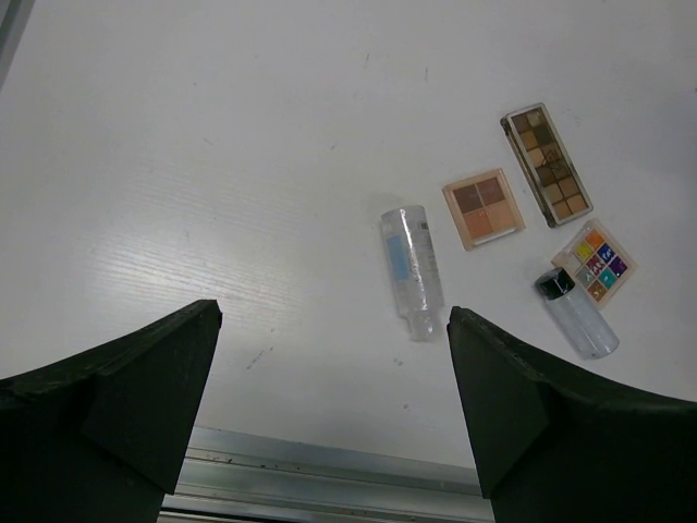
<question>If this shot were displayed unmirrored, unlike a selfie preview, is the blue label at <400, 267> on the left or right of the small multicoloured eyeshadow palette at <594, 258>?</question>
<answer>Left</answer>
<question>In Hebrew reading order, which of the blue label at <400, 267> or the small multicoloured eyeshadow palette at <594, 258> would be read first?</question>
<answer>The small multicoloured eyeshadow palette</answer>
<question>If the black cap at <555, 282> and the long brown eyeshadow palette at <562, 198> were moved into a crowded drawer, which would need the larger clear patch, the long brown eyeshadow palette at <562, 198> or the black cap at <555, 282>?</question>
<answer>The long brown eyeshadow palette</answer>
